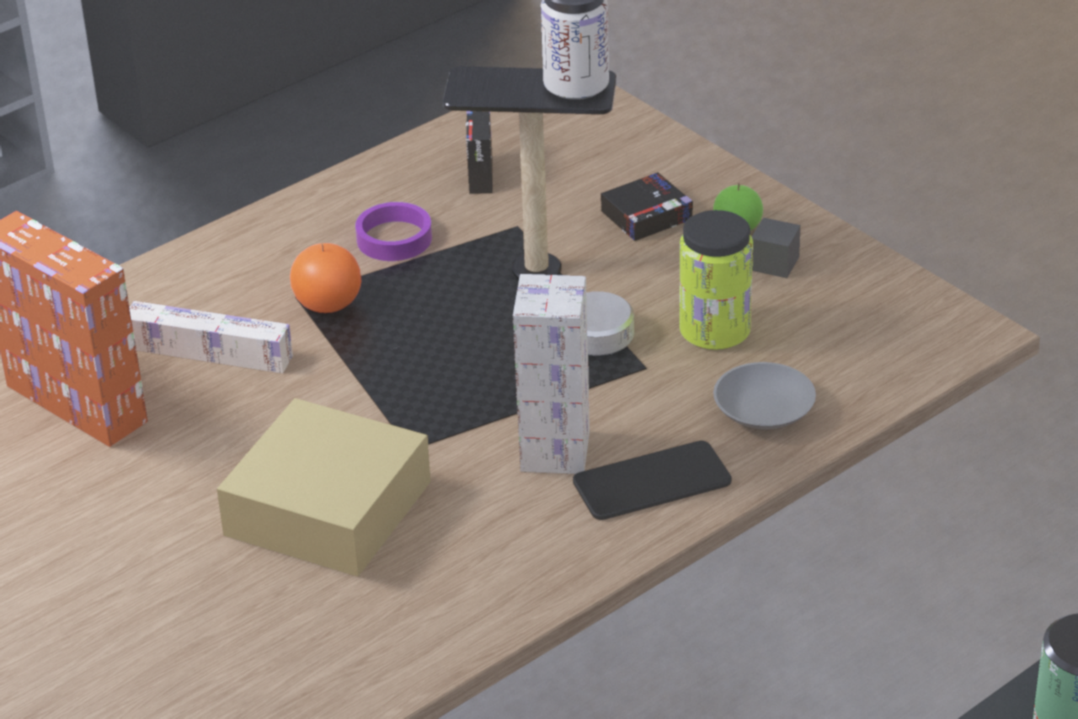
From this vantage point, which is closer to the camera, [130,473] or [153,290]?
[130,473]

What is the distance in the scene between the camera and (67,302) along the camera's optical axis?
273.4cm

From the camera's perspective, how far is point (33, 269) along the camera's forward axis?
108.21 inches

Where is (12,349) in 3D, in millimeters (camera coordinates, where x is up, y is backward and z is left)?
(11, -2871, 590)

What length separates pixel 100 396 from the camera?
2.79 m

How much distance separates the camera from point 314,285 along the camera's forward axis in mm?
2964

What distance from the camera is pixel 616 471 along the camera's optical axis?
2762mm

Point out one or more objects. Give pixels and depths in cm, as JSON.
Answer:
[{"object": "box", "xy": [479, 152], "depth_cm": 316.6}]

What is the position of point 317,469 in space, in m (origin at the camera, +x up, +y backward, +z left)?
(-0.115, -2.689, 0.233)

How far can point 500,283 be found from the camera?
3.05 m

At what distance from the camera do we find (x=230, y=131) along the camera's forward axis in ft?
15.00

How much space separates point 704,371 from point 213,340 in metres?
0.56

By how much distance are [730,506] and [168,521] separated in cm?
59.8

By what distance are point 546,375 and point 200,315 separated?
473 mm

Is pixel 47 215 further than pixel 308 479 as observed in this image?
Yes

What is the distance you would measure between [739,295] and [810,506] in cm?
89.6

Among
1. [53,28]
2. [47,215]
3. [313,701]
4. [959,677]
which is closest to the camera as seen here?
[313,701]

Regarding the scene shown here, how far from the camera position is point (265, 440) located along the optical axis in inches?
107.44
